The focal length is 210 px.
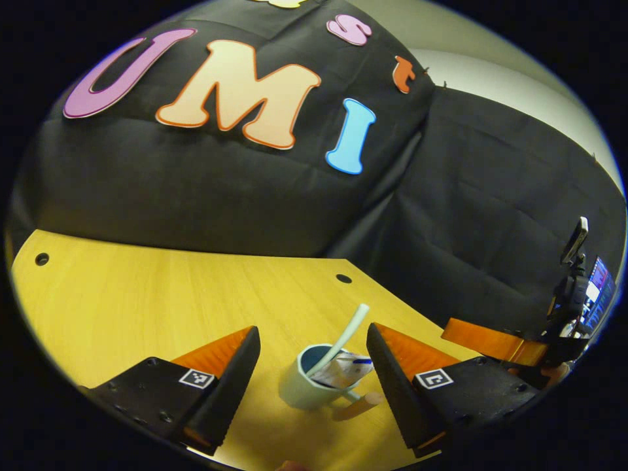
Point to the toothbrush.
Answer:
(346, 337)

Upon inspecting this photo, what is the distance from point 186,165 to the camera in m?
0.37

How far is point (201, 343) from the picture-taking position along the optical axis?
23.5cm

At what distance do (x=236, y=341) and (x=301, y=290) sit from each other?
389mm

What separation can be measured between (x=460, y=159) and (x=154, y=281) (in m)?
1.01

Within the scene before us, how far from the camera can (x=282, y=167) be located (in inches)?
19.67

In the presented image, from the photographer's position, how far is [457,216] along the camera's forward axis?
0.62 meters

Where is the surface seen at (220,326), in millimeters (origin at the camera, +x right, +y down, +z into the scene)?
(-152, 167, 286)

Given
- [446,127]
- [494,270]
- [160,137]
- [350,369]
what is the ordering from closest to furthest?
[350,369] → [160,137] → [494,270] → [446,127]

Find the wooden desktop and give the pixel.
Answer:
(113, 294)

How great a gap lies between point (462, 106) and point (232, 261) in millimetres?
1091

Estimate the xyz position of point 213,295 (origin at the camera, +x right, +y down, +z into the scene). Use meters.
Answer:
(-0.196, 0.131, 0.359)

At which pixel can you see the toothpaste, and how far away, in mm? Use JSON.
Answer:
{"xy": [346, 370], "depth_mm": 148}

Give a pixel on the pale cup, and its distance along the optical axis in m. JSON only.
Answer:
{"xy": [306, 389], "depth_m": 0.152}

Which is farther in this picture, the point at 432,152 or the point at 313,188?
the point at 432,152

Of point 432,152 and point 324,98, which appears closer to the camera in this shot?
point 324,98

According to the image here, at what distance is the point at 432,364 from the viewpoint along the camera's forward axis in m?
0.07

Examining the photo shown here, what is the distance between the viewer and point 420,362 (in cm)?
7.9

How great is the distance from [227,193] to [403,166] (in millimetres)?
635

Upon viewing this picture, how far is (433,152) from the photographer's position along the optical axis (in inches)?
26.33

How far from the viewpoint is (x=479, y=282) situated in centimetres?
52.2
